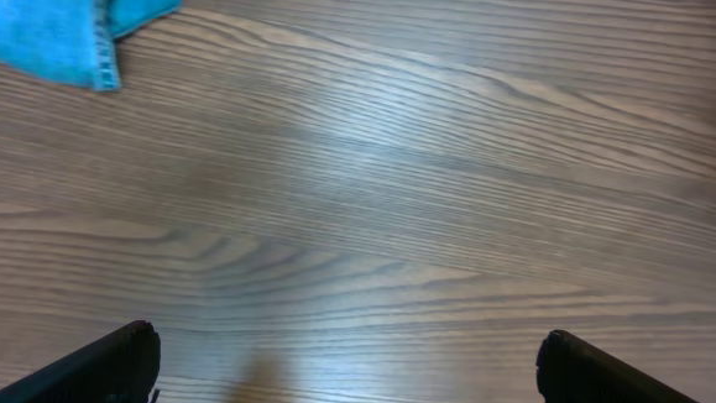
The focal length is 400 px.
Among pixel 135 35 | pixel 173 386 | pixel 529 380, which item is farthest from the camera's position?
pixel 529 380

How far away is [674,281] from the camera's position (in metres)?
0.370

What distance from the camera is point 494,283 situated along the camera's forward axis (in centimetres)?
34.5

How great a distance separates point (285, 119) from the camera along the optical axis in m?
0.302

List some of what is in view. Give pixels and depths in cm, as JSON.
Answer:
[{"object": "worktop", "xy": [386, 202], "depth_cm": 32.2}]

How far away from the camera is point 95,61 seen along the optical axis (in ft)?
0.795

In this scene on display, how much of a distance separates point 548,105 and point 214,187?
0.274m

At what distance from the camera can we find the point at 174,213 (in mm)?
301

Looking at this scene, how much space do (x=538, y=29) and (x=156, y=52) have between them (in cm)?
29.1

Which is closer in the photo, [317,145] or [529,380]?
[317,145]

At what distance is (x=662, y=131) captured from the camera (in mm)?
347

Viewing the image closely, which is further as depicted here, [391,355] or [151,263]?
[391,355]

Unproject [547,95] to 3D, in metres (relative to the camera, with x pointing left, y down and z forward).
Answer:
(-0.154, -0.086, 0.328)

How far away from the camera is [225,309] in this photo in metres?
0.316

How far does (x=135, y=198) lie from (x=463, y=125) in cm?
25.8

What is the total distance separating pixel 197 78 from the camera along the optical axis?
0.289 m

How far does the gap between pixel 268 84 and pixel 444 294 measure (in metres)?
0.221

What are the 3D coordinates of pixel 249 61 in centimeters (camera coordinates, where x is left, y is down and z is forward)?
(8.0, -10.3, 29.3)
